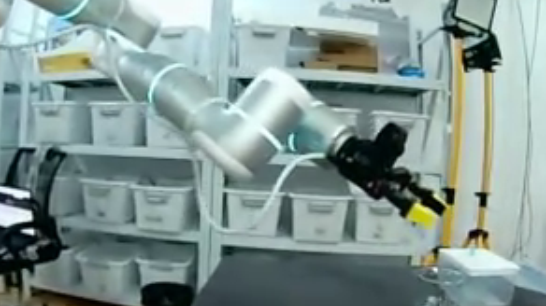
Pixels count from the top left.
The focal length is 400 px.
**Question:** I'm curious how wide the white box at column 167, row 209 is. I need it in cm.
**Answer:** Close to 30.4 centimeters.

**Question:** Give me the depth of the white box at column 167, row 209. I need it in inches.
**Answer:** Looks like 76.7 inches.

